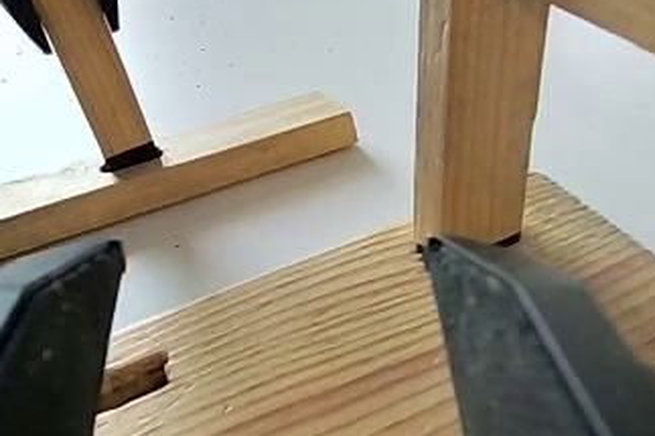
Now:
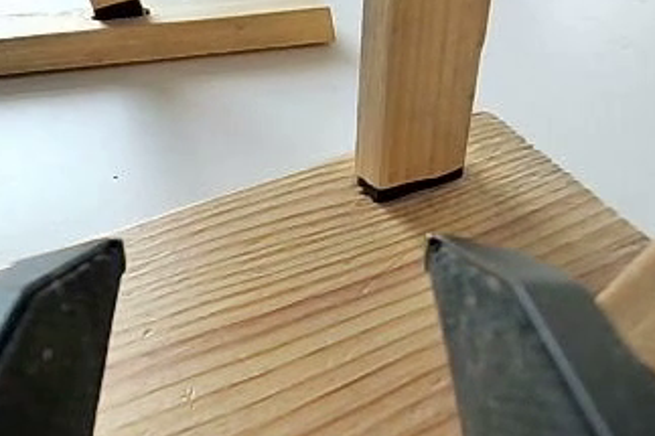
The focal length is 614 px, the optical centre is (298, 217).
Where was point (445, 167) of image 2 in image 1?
[503, 232]
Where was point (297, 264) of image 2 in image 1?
[365, 336]
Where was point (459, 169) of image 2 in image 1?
[517, 233]
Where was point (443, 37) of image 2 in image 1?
[497, 116]
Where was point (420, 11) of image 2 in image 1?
[475, 94]
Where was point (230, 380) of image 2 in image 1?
out of view
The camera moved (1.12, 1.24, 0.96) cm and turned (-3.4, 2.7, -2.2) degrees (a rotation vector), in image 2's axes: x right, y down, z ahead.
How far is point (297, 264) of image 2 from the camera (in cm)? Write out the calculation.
In image 1: (365, 336)
Lens distortion: small
Without the rotation = (365, 336) rotated by (3.4, -2.7, 2.2) degrees = (331, 300)
Disparity in y = 300 − 264 = 36 px
Pixels from centre = 300 − 217 = 83 px
Depth = (focal length × move down − pixels from centre × move ahead) / disparity = (614 × 1.24 − 83 × 0.96) / 36 = (761.36 − 79.68) / 36 = 681.68 / 36 = 18.9 cm
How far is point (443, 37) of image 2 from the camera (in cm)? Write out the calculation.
In image 1: (497, 116)
Lens distortion: small
Without the rotation = (497, 116) rotated by (3.4, -2.7, 2.2) degrees = (472, 87)
Disparity in y = 87 − 37 = 50 px
Pixels from centre = 87 − 217 = -130 px
Depth = (focal length × move down − pixels from centre × move ahead) / disparity = (614 × 1.24 − (-130) × 0.96) / 50 = (761.36 − (-124.8)) / 50 = 886.16 / 50 = 17.7 cm
